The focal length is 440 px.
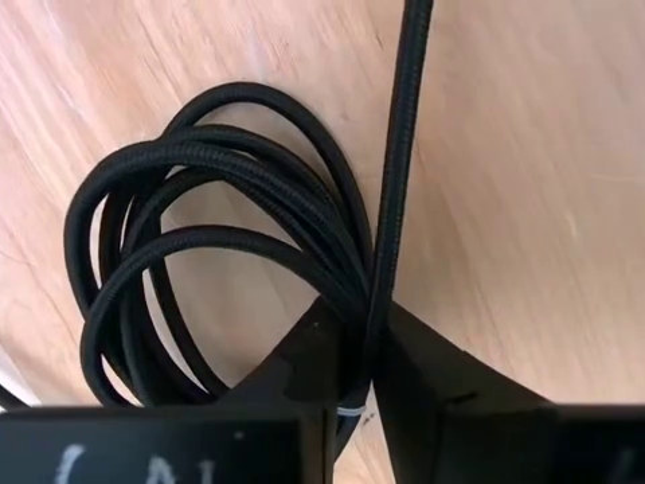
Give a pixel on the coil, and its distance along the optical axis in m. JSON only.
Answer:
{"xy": [218, 242], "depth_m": 0.100}

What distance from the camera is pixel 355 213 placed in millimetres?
101

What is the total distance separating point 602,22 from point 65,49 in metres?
0.12

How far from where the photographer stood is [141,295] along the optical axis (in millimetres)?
108

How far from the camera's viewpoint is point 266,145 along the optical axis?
0.10m

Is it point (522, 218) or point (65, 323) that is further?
point (65, 323)

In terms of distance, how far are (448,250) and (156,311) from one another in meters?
0.08

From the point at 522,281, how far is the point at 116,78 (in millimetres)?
111

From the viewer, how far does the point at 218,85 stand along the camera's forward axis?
101mm

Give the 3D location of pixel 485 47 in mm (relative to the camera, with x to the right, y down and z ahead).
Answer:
(34, -41, 92)

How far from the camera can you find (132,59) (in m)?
0.10

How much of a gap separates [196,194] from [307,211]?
3.2 cm

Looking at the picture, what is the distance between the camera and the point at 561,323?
105mm

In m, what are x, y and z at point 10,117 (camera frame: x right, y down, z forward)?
(-0.084, -0.033, 0.115)

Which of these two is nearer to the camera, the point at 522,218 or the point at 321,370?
the point at 321,370

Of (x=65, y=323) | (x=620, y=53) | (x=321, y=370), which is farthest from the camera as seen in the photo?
(x=65, y=323)

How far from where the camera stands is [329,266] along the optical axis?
0.10 meters

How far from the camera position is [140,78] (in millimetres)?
106
